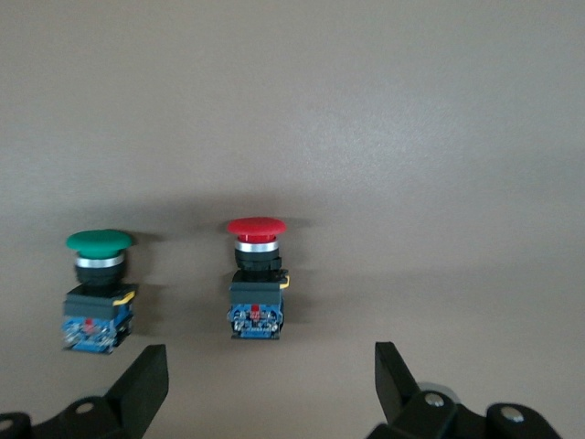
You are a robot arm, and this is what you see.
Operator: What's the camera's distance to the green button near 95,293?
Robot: 23.5 centimeters
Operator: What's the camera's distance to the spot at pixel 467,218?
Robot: 25.2 centimeters
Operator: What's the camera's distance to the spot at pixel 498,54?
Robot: 23.8 centimeters
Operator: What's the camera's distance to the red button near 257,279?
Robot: 23.4 centimeters
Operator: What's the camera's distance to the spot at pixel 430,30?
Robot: 23.6 centimeters
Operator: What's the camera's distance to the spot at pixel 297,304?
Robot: 26.1 centimeters
